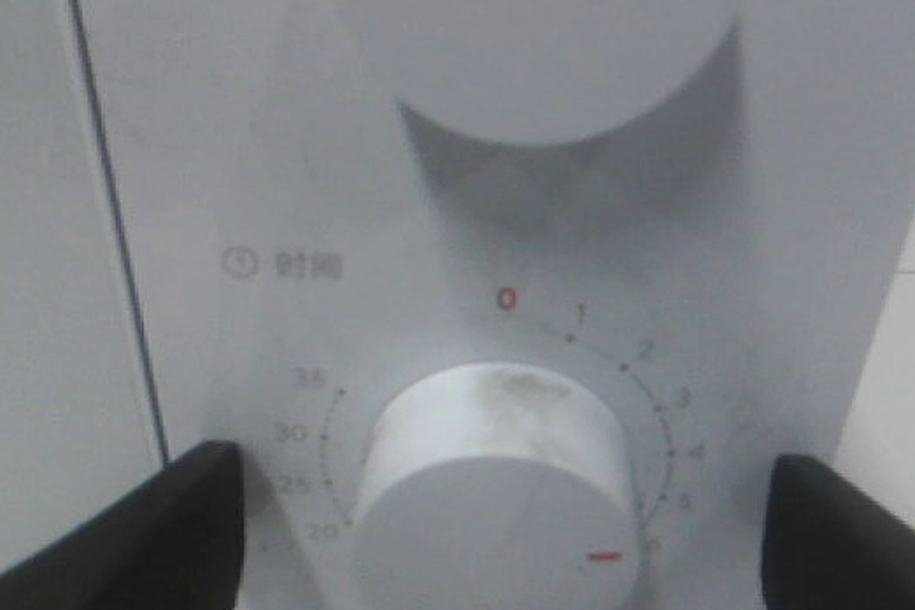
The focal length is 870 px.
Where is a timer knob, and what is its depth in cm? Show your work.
Pixel: (498, 528)
Edges: (356, 509), (635, 509)
Size in the image = 635 - 356 = 279 px
Real size ≈ 3.3 cm
Depth = focal length × real size / size in the image = 870 × 3.3 / 279 = 10.3 cm
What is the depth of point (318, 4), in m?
0.09
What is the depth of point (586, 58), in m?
0.08
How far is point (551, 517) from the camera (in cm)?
10.5
